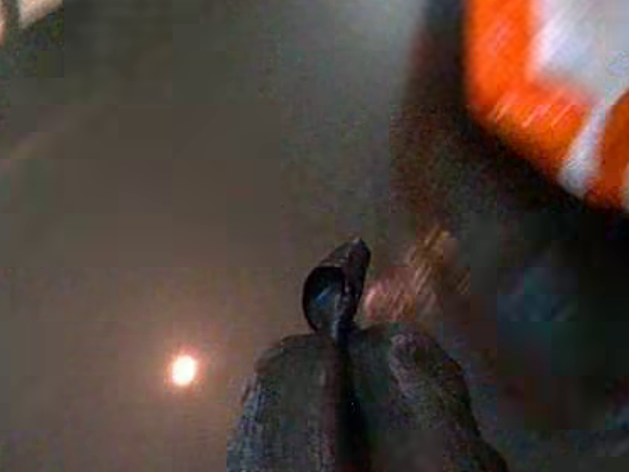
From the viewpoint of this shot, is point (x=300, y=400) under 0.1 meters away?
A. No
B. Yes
B
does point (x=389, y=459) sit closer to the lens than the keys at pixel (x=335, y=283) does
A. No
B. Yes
B
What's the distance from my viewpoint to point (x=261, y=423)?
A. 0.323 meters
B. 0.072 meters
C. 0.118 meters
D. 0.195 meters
B
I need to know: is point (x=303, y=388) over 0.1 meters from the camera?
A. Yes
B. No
B
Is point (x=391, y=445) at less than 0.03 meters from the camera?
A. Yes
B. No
B
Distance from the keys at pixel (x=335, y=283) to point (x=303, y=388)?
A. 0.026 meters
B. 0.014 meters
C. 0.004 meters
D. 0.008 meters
A
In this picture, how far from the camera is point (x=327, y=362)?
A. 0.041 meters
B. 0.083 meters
B
